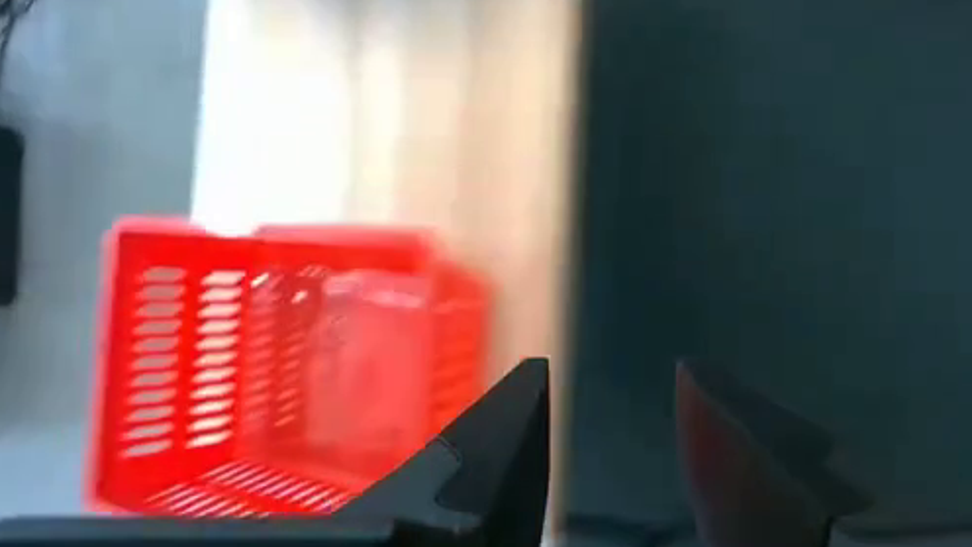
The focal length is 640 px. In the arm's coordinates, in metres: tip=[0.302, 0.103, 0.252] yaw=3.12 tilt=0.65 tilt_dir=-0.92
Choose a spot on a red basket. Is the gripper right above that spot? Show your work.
Red basket: pixel (291, 363)
Where the gripper would land: (781, 373)
Gap right in the image ≈ -0.191 m
Gap up in the image ≈ 0.005 m
Image right, in the arm's axes = (cos(yaw), sin(yaw)) = (cos(3.12), sin(3.12)) = (-1.000, 0.022)
Image up, in the arm's axes = (-sin(yaw), cos(yaw)) = (-0.022, -1.000)
Move = gap right · image right + gap up · image up = -0.191 · (-1.000, 0.022) + 0.005 · (-0.022, -1.000) = (0.191, -0.009) m
Goal = tip + move = (0.302, 0.103) + (0.191, -0.009) = (0.493, 0.094) m
Distance to move = √(0.191² + (-0.009)²) = 0.191 m
Lined up (within 0.02 m)? 0.191 ≥ 0.02, so no
